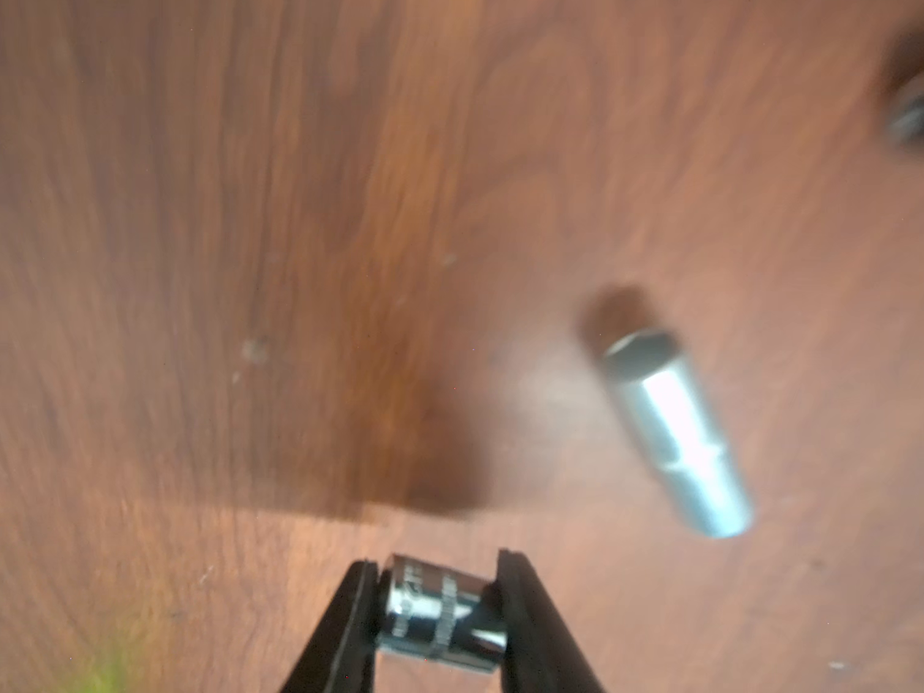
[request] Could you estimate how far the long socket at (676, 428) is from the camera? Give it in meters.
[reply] Approximately 0.084 meters
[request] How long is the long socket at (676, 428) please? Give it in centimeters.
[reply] Approximately 5.1 centimeters
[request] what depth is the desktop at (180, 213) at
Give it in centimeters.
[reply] Approximately 8.0 centimeters
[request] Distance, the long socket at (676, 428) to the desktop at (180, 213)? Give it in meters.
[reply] Approximately 0.107 meters
